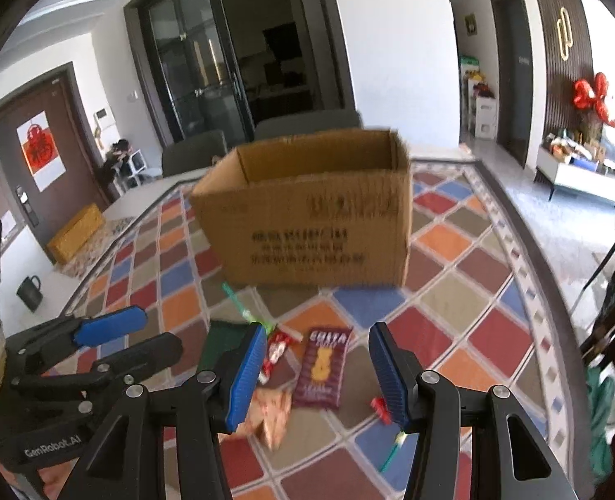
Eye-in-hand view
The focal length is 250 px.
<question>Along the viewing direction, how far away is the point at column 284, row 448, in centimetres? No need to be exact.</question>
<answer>about 18 cm</answer>
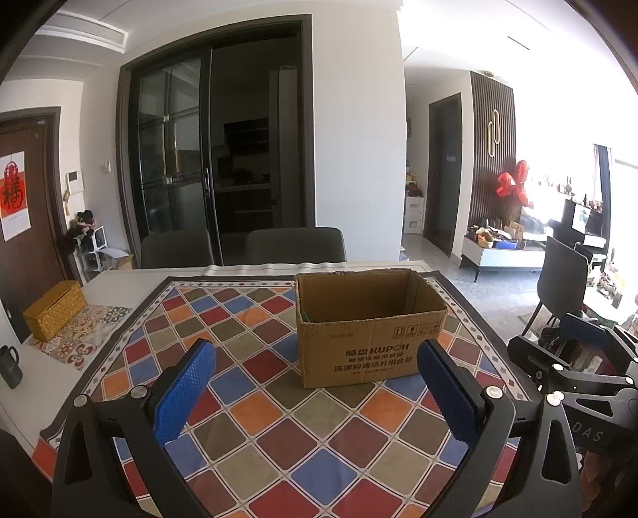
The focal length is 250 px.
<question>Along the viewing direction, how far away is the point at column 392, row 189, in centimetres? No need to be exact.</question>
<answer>about 149 cm</answer>
